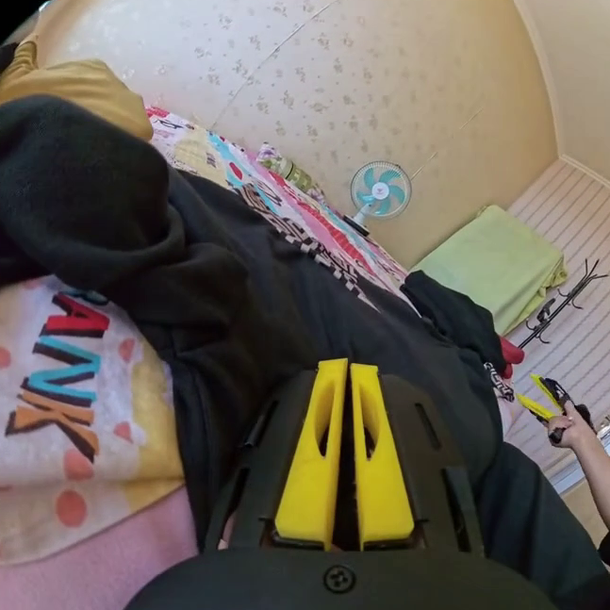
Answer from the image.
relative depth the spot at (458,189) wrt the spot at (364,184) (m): 0.44
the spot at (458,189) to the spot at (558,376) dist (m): 2.00
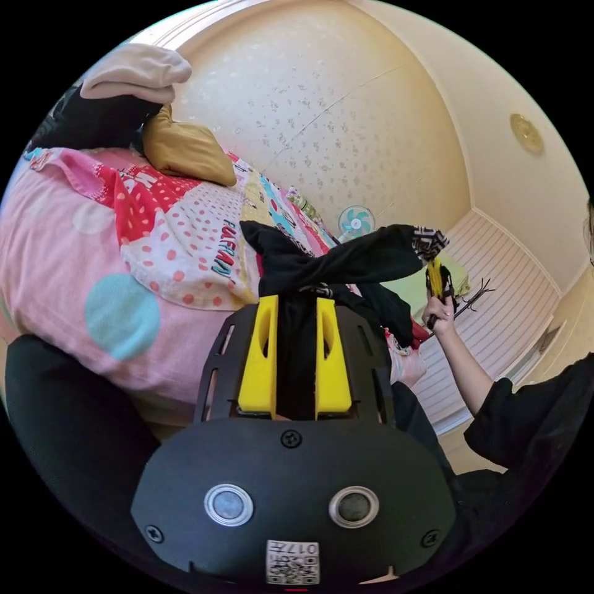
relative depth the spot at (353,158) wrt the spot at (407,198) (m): -0.44
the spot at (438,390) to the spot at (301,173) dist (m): 3.22
